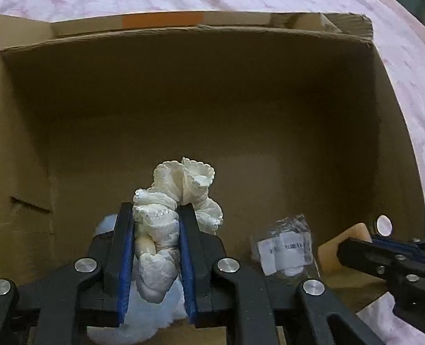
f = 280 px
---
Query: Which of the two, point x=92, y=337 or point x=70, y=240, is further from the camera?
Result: point x=70, y=240
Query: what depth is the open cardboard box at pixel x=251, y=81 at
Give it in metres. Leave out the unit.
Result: 0.225
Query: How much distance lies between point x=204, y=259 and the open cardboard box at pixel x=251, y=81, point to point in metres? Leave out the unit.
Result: 0.173
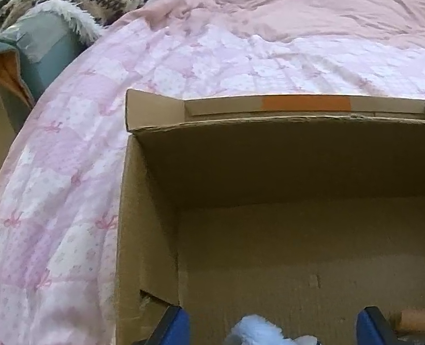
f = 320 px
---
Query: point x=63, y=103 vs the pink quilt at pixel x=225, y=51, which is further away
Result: pink quilt at pixel x=225, y=51
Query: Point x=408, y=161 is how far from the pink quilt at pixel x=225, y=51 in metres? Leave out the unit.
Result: 0.560
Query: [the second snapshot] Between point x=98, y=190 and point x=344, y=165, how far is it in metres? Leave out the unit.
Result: 0.255
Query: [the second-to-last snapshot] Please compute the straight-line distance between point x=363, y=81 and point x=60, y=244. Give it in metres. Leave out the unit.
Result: 0.286
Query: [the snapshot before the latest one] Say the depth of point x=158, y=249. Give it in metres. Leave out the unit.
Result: 0.105
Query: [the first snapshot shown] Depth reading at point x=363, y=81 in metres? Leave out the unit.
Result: 0.216
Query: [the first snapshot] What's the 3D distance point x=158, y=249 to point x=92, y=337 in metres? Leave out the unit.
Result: 0.083
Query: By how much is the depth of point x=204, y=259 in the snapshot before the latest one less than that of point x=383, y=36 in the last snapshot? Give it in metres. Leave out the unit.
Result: 0.763
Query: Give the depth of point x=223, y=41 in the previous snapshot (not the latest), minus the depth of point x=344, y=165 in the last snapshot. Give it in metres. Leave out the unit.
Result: -0.034
